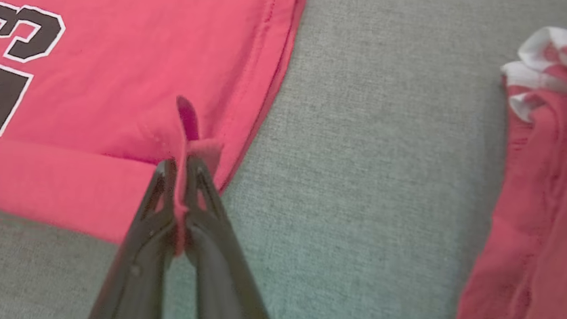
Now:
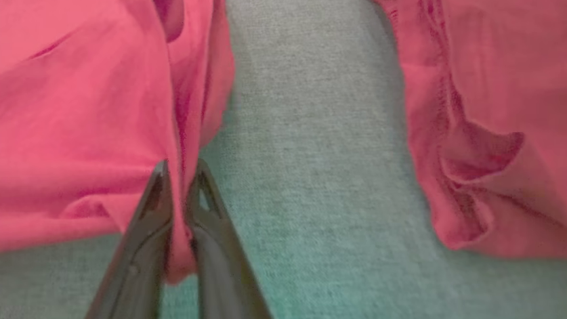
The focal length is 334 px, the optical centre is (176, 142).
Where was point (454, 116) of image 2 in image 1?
[516, 309]
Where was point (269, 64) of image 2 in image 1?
[355, 142]
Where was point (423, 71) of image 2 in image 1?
[514, 236]
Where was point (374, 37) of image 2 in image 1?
[487, 144]
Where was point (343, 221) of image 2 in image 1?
out of view
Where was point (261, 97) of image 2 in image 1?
[333, 179]
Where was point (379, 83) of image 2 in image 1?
[466, 205]
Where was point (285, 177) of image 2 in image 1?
[325, 275]
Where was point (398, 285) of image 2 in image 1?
out of view
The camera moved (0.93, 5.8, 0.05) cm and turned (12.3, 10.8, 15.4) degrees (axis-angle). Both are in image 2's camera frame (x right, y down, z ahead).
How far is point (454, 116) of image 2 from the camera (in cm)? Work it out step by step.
In image 1: (516, 309)
Lens distortion: too large to triangulate
Depth ≈ 11.3 cm
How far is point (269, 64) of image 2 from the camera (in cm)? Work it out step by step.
In image 1: (355, 142)
Lens distortion: small
With the camera's turn undone = (355, 142) rotated by (-12.3, -10.8, -15.4) degrees = (286, 175)
Shift in y = 175 − 64 = 111 px
Pixels from centre = 175 − 142 = 33 px
Depth = (focal length × move down − pixels from centre × move ahead) / shift = (334 × 5.8 − 33 × 0.05) / 111 = (1937.2 − 1.65) / 111 = 1935.55 / 111 = 17.4 cm
